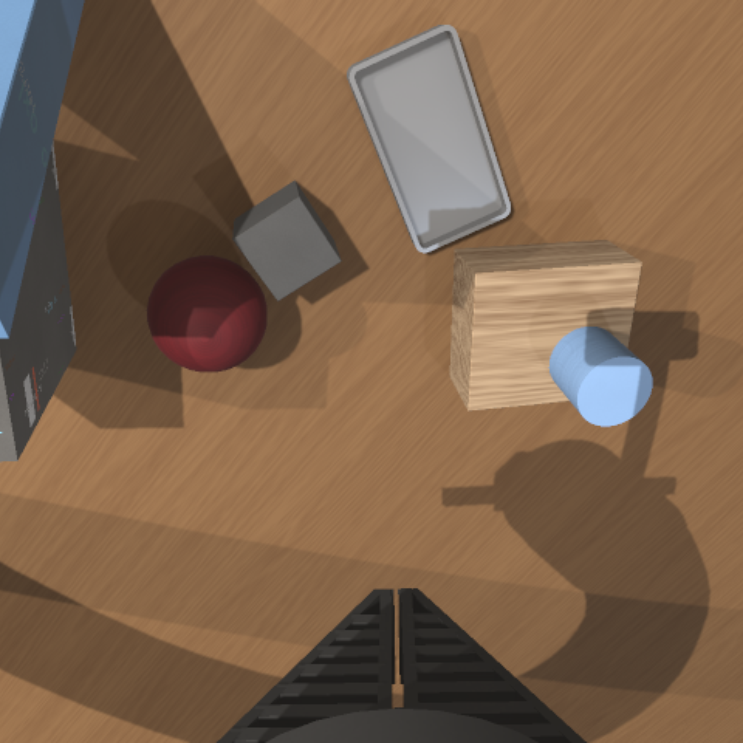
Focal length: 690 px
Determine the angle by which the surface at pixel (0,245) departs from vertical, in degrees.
about 0 degrees
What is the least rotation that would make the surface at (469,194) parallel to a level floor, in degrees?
about 0 degrees
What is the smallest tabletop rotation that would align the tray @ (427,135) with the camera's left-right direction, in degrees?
about 67 degrees
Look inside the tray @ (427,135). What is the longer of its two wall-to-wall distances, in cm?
about 9 cm
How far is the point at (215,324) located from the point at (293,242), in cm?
about 5 cm
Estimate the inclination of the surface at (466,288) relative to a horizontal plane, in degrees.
about 90 degrees
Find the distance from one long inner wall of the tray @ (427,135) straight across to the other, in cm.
about 5 cm
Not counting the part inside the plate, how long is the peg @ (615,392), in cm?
about 4 cm
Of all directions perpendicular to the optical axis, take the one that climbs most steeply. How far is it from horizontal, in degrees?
about 28 degrees
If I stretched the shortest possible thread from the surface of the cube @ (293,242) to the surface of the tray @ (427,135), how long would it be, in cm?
about 4 cm
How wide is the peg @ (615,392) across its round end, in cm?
about 4 cm
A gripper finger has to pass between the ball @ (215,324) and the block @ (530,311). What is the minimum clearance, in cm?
about 10 cm
